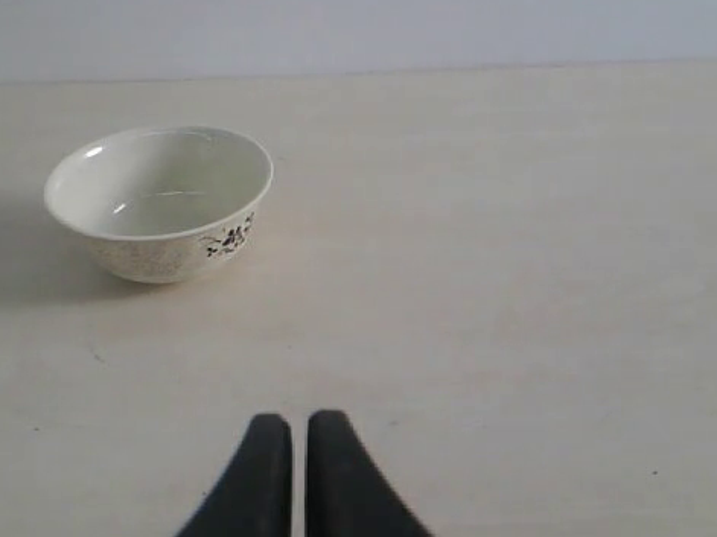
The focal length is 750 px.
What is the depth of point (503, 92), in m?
0.637
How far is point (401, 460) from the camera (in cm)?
32.4
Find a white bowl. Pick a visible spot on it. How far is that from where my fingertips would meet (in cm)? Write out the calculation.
Where the fingertips would meet: pixel (298, 465), depth ≈ 12.0 cm
White bowl: pixel (160, 201), depth ≈ 47.3 cm
Ahead = object depth - fingertip depth = 47.3 - 12.0 = 35.3 cm
Right of the fingertips ≈ -8.9 cm
Down from the fingertips ≈ -7.3 cm
Total distance = sqrt(ahead^2 + right^2 + down^2) = sqrt(35.3^2 + (-8.9)^2 + (-7.3)^2) = 37.1 cm
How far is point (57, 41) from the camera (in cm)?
64.9
